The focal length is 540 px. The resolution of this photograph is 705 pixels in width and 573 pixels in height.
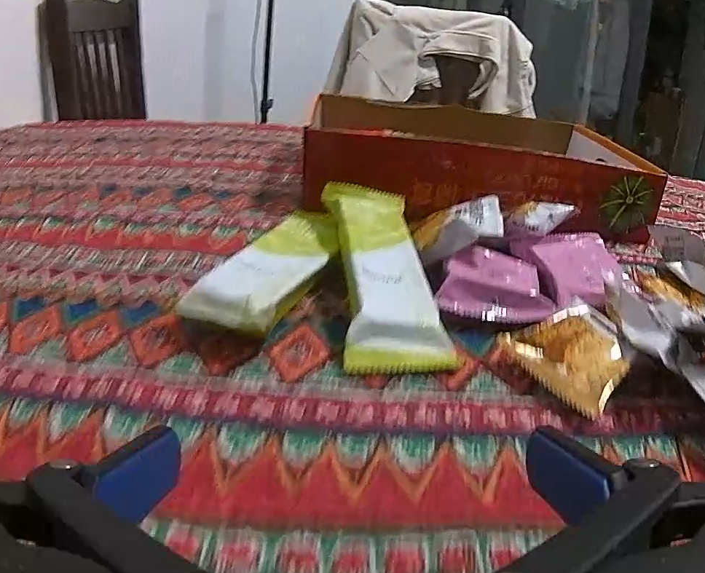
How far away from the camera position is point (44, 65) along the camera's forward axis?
79.5 cm

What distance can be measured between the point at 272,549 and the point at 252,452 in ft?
0.152

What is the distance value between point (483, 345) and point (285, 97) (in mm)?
1789

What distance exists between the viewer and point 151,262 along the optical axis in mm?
335

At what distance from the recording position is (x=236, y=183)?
49.0cm

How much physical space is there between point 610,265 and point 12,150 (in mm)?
669

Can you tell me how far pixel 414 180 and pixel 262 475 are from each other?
0.294m

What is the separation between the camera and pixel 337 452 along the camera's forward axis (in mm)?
204

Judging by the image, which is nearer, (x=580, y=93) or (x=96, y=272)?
(x=96, y=272)

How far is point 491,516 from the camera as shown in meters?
0.178

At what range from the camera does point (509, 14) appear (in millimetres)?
1879

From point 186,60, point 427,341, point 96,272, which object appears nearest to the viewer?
point 427,341

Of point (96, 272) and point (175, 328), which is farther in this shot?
point (96, 272)

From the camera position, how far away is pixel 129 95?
111.2 cm

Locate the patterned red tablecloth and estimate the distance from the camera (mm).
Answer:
(31, 336), 248 mm

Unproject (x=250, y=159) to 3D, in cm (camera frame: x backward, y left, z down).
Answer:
(-56.9, 10.9, -13.7)

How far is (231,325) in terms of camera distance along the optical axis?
0.820 ft

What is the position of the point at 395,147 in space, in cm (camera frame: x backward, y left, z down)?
(-41.2, -3.3, -10.8)
